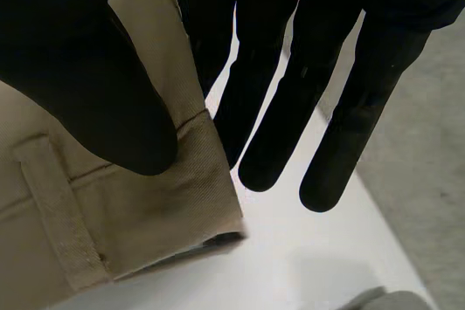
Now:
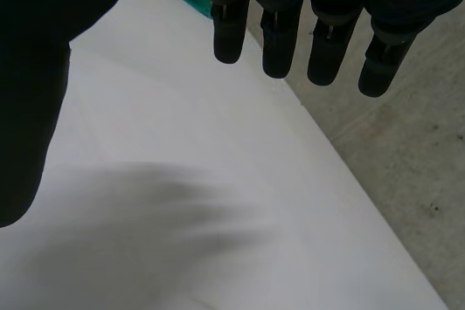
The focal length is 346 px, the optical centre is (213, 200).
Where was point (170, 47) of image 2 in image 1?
out of view
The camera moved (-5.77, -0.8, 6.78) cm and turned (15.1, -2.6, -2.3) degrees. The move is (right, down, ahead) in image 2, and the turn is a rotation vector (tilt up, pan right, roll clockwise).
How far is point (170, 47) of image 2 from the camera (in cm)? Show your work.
Match in image 1: out of view, so can't triangulate
Estimated depth: about 39.4 cm
